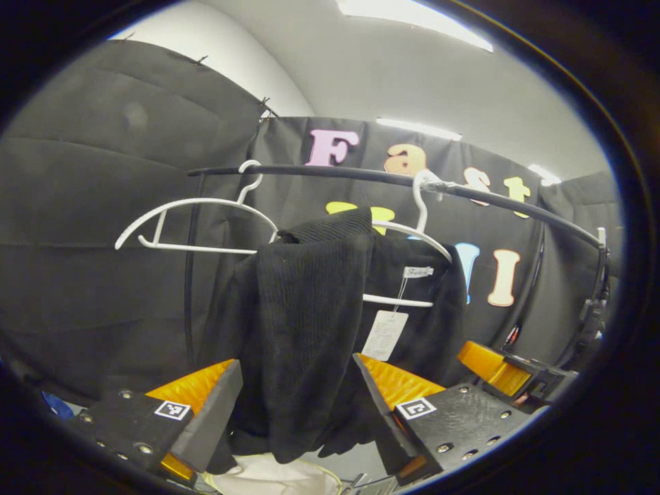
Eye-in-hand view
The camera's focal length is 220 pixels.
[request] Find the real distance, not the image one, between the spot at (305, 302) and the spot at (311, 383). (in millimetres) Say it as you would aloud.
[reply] Ninety-two millimetres
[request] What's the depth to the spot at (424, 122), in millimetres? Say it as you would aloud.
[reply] Two thousand three hundred twenty-five millimetres
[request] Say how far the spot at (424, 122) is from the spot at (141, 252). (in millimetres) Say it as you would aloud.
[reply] Three thousand three hundred ten millimetres
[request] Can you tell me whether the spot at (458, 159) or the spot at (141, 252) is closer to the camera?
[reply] The spot at (141, 252)
